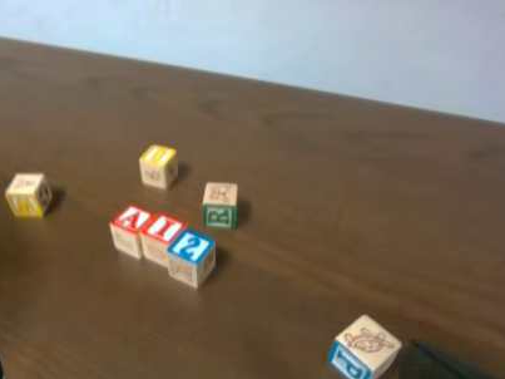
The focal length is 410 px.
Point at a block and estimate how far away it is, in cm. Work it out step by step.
Location: (366, 346)
Endpoints: (342, 374), (384, 329)
Size in the image = sqrt((384 - 342)^2 + (374 - 329)^2) = 62 px
Real size ≈ 4.0 cm
Distance = focal length * real size / size in the image = 410 * 4.0 / 62 = 26.5 cm
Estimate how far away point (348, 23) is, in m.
0.534
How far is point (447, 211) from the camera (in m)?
0.385
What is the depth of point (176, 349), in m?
0.291
